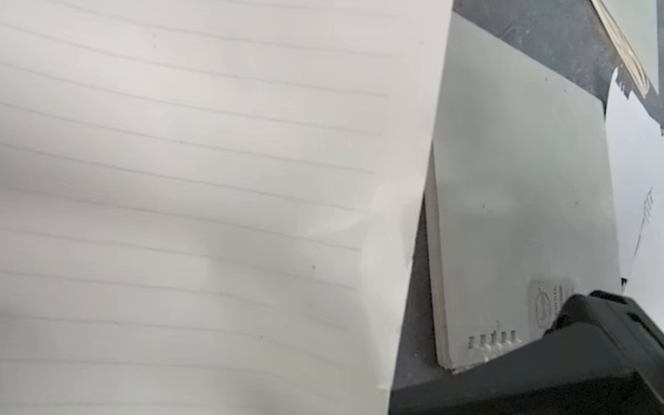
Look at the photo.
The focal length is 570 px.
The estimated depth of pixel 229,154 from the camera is 0.163 metres.
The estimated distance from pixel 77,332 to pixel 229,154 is 0.060 metres.
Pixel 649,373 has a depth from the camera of 0.139 metres.
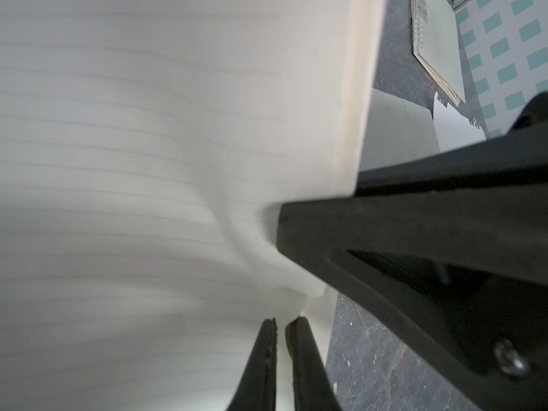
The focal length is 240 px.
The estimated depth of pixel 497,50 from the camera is 0.525 metres.
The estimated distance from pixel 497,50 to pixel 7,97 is 0.804 metres.
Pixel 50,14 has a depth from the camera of 0.099 metres.
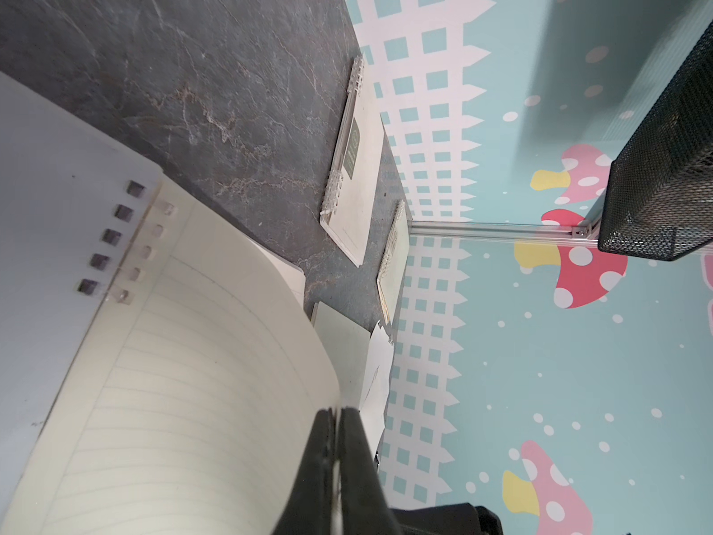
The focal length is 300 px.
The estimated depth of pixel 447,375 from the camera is 0.793 metres.
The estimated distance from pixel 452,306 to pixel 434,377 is 0.183 metres.
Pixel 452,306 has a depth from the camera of 0.837 metres.
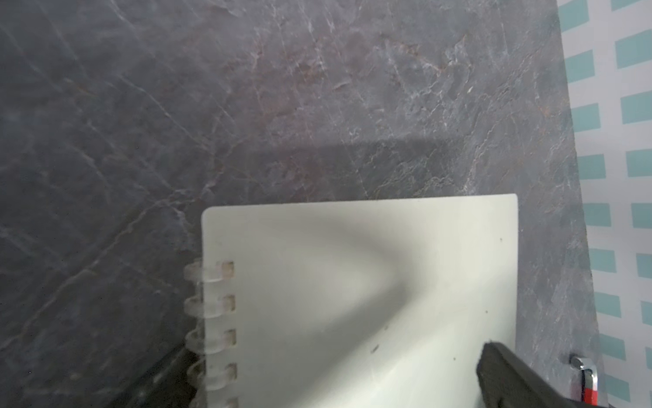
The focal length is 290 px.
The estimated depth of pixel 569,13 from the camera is 0.353 metres.
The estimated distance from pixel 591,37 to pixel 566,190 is 0.194 metres.
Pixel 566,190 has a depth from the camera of 0.295 metres.
